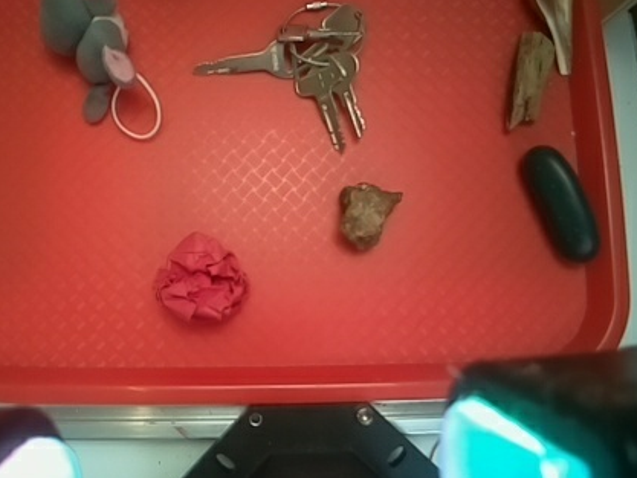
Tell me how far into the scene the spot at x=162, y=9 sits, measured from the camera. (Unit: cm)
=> Approximately 29.9 centimetres
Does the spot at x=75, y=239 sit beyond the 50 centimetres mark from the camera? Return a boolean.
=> False
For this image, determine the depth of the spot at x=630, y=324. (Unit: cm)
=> Approximately 30.9 centimetres
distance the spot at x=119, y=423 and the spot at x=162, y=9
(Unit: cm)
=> Approximately 24.6 centimetres
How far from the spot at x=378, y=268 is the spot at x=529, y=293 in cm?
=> Approximately 9.1 centimetres
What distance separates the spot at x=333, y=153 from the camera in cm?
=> Approximately 29.9 centimetres
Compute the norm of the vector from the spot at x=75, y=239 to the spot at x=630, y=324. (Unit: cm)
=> Approximately 33.2 centimetres
